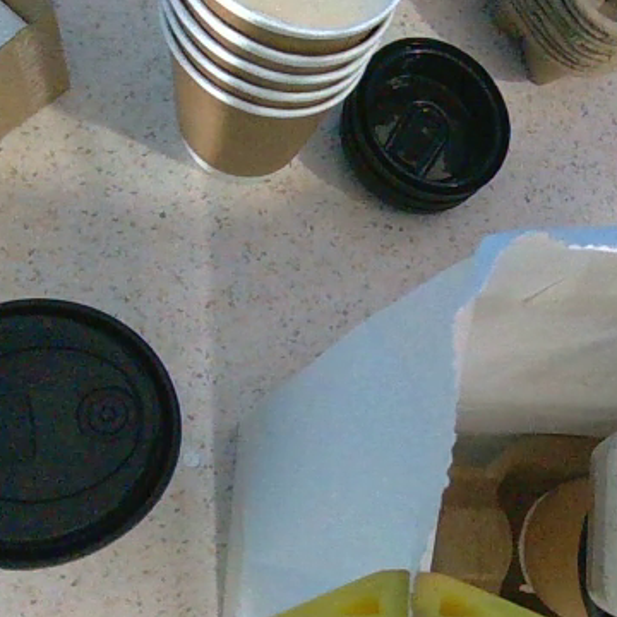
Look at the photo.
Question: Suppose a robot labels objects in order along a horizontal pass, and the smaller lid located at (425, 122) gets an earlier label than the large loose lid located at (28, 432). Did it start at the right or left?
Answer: right

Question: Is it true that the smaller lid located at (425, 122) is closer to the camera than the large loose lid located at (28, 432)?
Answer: no

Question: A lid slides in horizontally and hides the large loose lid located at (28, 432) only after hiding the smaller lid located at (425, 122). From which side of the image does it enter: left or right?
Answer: right

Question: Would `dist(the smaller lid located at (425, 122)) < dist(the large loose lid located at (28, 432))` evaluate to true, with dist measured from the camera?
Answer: no

